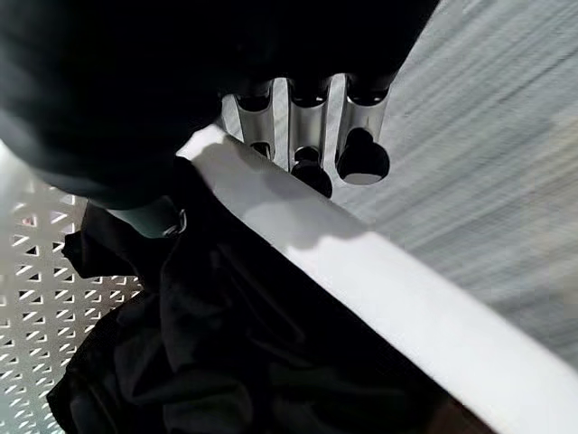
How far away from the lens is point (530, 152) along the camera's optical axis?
0.445 metres

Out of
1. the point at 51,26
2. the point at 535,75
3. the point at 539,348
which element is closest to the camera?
the point at 51,26

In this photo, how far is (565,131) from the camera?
412 millimetres

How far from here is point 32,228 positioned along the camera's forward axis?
0.486 ft

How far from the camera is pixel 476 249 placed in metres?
0.532

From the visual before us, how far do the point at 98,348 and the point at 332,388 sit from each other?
0.129 meters

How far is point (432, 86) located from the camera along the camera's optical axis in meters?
0.517

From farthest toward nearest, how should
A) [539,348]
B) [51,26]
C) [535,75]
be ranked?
1. [535,75]
2. [539,348]
3. [51,26]

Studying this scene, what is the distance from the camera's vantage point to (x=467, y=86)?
480mm

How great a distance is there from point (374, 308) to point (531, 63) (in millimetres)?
557

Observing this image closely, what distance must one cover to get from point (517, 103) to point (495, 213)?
178mm

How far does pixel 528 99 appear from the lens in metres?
0.431

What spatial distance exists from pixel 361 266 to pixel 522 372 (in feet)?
0.156

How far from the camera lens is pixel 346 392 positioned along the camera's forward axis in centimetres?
8.8

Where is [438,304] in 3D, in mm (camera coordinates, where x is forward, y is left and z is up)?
(80, -46, -21)

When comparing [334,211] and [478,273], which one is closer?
[334,211]

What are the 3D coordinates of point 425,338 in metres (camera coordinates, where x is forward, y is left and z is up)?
(0.078, -0.041, -0.030)

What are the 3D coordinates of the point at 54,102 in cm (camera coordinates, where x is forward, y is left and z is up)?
(4.4, 3.4, 2.0)

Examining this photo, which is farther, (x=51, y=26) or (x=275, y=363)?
(x=275, y=363)

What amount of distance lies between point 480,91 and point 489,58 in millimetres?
49

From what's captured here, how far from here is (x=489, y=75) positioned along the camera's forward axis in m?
0.456

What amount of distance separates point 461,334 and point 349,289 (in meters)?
0.031

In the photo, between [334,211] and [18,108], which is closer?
[18,108]
